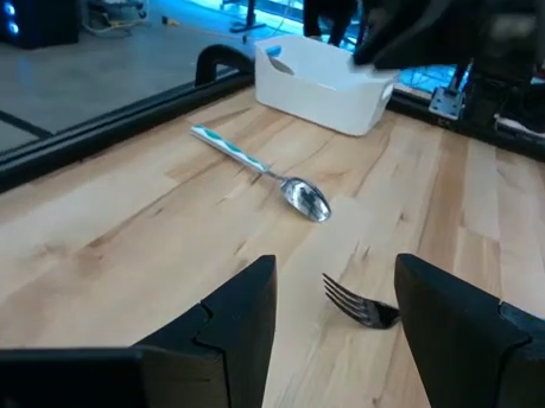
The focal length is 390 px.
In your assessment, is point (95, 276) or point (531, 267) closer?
point (95, 276)

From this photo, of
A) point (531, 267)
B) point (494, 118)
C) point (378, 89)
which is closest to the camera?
point (531, 267)

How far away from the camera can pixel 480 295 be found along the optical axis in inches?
2.94

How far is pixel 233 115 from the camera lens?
0.530m

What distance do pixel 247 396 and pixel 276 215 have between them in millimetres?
289

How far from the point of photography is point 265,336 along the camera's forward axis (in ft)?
0.286

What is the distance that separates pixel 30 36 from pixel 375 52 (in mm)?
3295

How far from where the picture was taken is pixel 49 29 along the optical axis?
2.935 meters

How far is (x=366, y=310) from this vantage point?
10.93 inches

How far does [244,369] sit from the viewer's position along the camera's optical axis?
0.070 meters

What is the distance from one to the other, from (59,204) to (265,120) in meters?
0.288

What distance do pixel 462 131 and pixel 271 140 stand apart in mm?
350

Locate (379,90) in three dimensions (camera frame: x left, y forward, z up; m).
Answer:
(-0.142, 0.501, 0.151)

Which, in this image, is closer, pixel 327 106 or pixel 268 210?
pixel 268 210

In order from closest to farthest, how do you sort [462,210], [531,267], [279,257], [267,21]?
[279,257]
[531,267]
[462,210]
[267,21]

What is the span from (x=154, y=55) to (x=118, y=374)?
355.7cm

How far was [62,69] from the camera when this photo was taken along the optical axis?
2.683m

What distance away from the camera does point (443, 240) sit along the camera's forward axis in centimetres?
37.0

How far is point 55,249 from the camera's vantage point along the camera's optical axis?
0.287 m

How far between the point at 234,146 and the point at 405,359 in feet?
0.956

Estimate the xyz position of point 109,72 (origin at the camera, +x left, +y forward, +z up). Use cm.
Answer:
(113.0, 276.4, 91.6)

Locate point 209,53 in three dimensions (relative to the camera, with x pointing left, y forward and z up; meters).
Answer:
(0.102, 0.636, 0.245)

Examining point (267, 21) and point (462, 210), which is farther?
point (267, 21)
